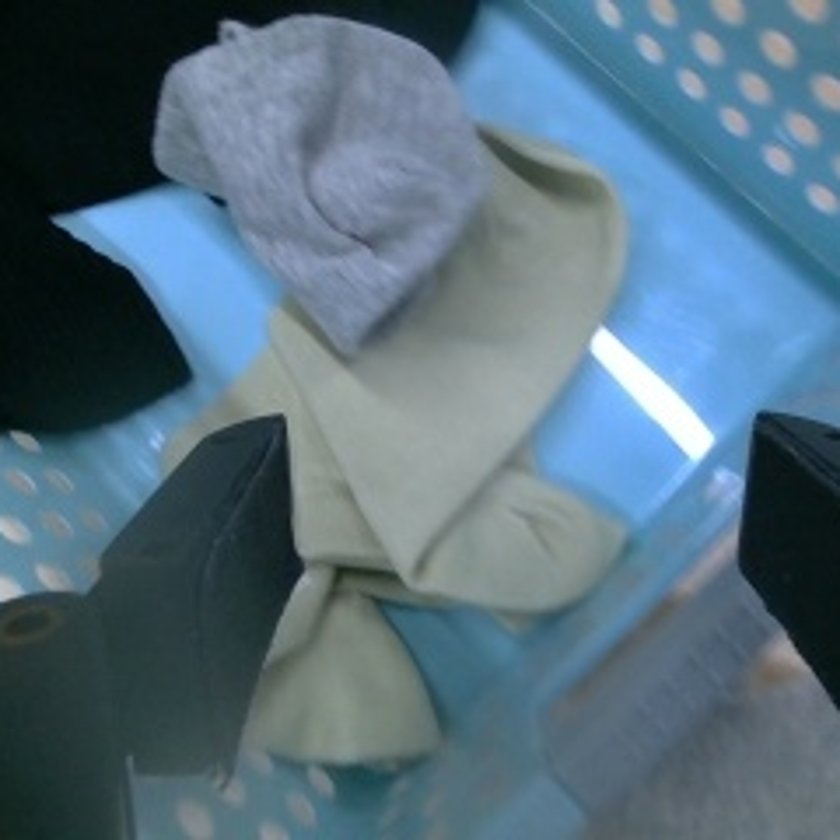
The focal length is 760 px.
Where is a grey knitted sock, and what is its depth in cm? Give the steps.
Location: (313, 127)
Opposite edges: (242, 231), (425, 52)
Apparent size = sqrt((425 - 242)^2 + (231 - 52)^2) = 256 px
Real size ≈ 6.2 cm
Depth = focal length * real size / apparent size = 760 * 6.2 / 256 = 18.4 cm
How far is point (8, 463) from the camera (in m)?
0.191
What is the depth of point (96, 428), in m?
0.224
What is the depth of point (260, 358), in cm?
22.1
